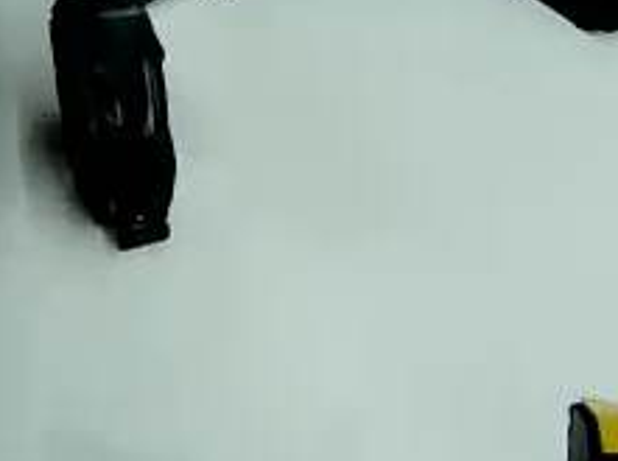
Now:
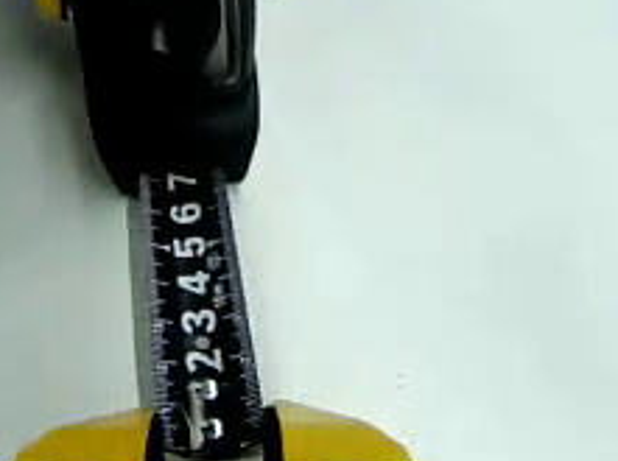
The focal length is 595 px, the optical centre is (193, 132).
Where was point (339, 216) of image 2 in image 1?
[237, 219]
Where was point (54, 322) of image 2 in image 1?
[69, 298]
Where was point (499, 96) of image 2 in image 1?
[338, 138]
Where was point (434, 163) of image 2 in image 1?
[296, 183]
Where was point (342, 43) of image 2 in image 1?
[228, 119]
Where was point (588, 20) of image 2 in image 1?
[408, 80]
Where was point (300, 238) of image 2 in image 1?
[215, 233]
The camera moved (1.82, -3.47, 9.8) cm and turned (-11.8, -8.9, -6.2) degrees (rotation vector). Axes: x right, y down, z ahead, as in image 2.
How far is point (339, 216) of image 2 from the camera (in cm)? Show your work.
Match in image 1: (237, 219)
Lens distortion: small
Without the rotation = (237, 219) rotated by (11.8, 8.9, 6.2) degrees = (328, 106)
Shift in y = 106 - 216 = -110 px
Pixels from centre = 106 - 132 = -26 px
Depth = (focal length × move down - pixels from centre × move ahead) / shift = (595 × (-3.47) - (-26) × 9.8) / (-110) = (-2064.65 - (-254.8)) / (-110) = -1809.85 / (-110) = 16.5 cm
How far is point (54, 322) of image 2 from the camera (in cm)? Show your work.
Match in image 1: (69, 298)
Lens distortion: too large to triangulate
Estimated depth ≈ 14.5 cm
